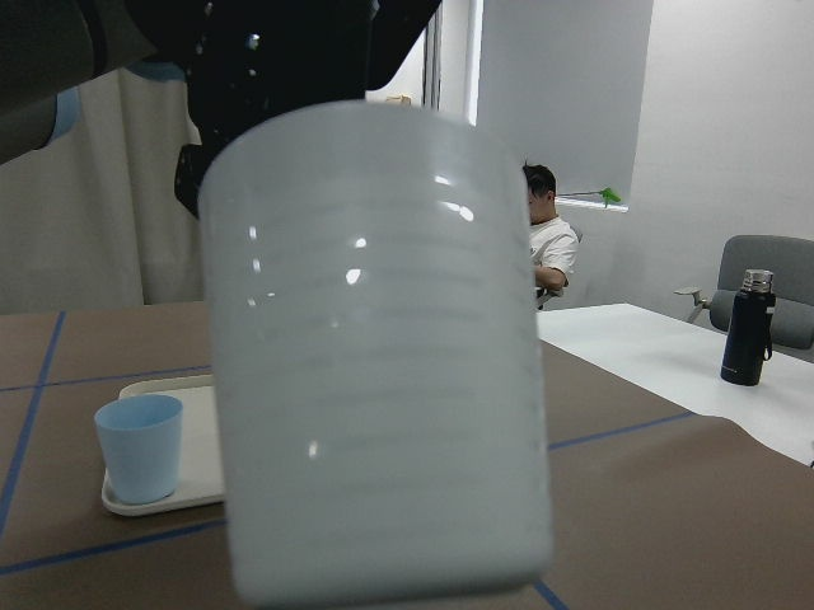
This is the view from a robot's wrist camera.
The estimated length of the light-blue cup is 104 millimeters.
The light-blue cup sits 540 millimeters from the camera.
